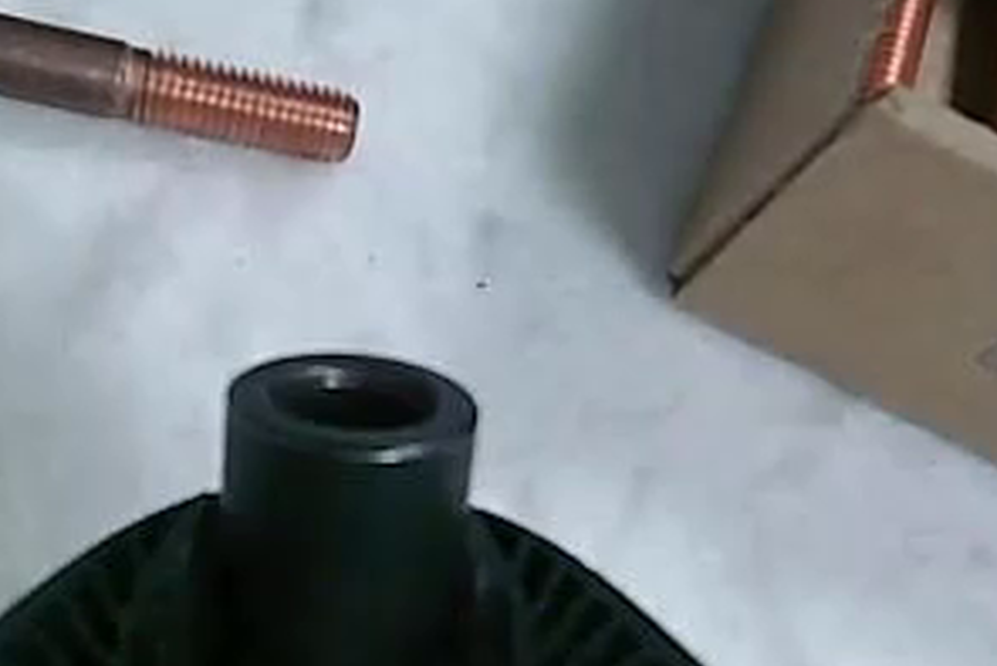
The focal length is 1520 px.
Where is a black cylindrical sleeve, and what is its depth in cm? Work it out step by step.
Position in the image: (339, 640)
Edge pixels: (210, 603), (480, 618)
Size in pixels = sqrt((480 - 210)^2 + (618 - 603)^2) = 270 px
True size: about 2.2 cm
Distance = focal length * true size / size in pixels = 1520 * 2.2 / 270 = 12.4 cm
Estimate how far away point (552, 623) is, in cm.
11.6
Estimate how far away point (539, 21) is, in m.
0.203
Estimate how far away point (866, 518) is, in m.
0.185
